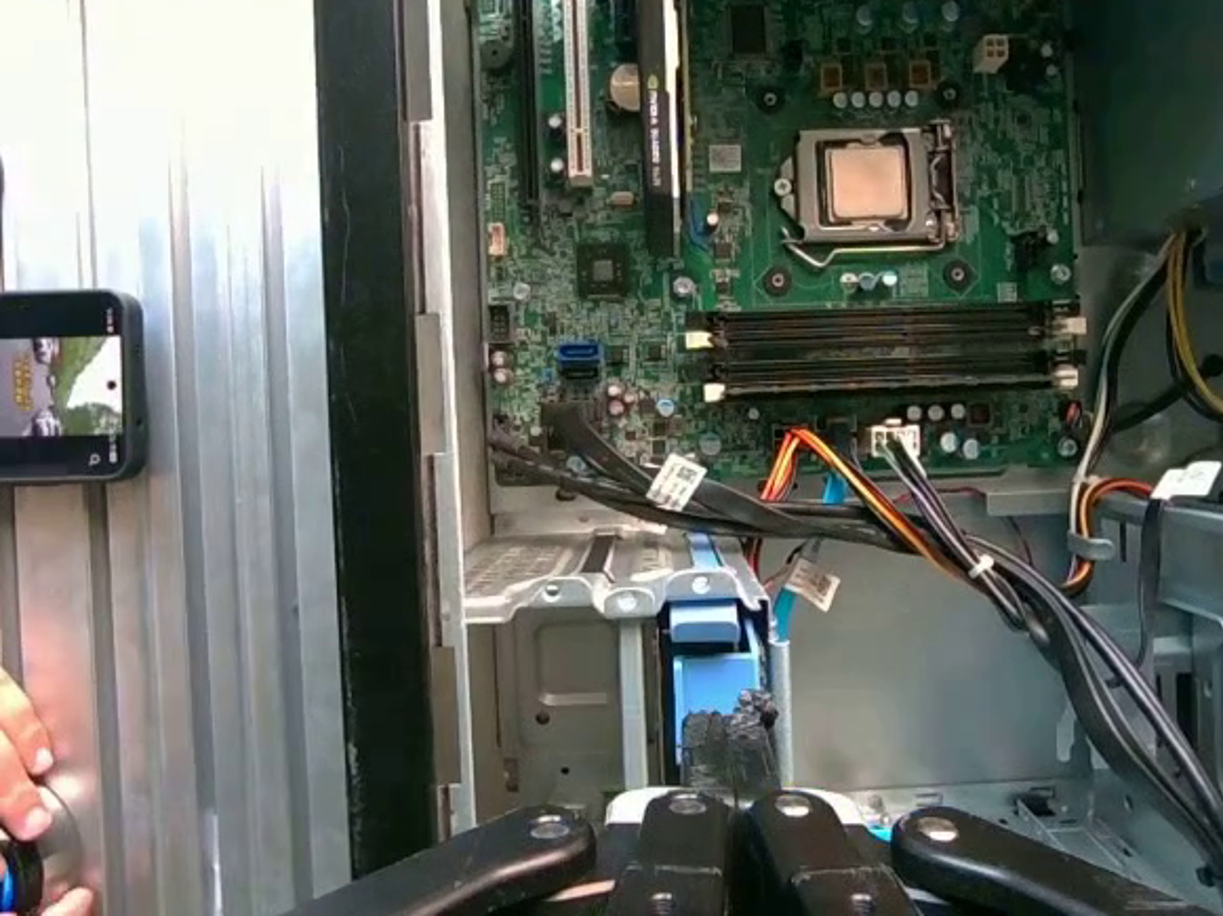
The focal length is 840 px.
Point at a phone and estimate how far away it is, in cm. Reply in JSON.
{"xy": [64, 386], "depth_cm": 33.9}
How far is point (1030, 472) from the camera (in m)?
0.356
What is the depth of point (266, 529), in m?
0.352
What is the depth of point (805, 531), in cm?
28.1
